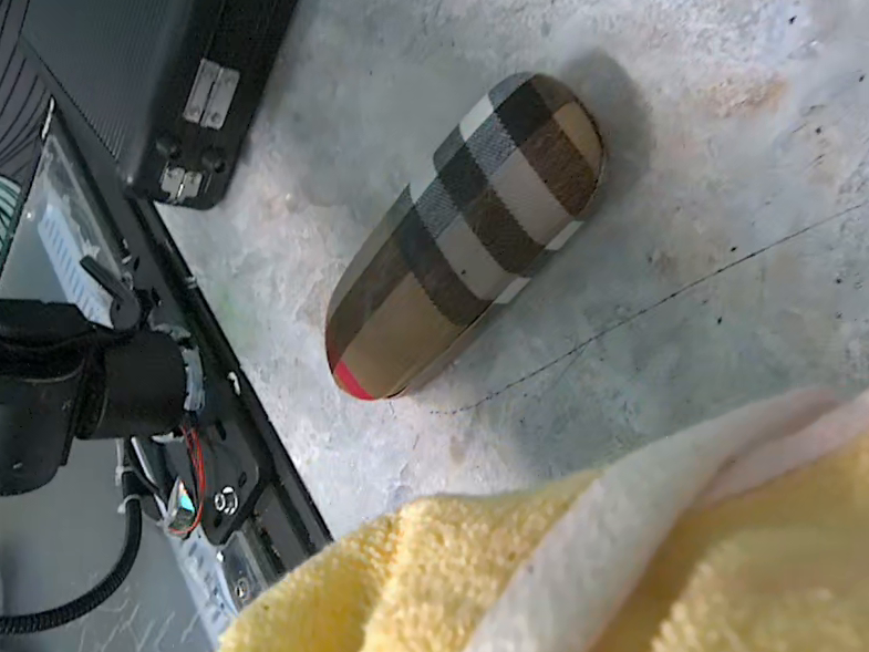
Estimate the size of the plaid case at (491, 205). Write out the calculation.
Physical size ~ 15.5 cm
Endpoints: (337, 383), (581, 103)
Apparent size = sqrt((581 - 337)**2 + (383 - 103)**2) = 371 px
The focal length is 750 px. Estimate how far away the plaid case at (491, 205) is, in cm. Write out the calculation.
Distance = focal length * physical size / apparent size = 750 * 15.5 / 371 = 31.3 cm
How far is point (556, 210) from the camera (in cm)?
28.1
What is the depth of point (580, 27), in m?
0.308
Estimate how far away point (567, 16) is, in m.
0.312
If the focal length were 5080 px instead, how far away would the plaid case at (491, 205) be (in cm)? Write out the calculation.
Distance = focal length * physical size / apparent size = 5080 * 15.5 / 371 = 212.2 cm
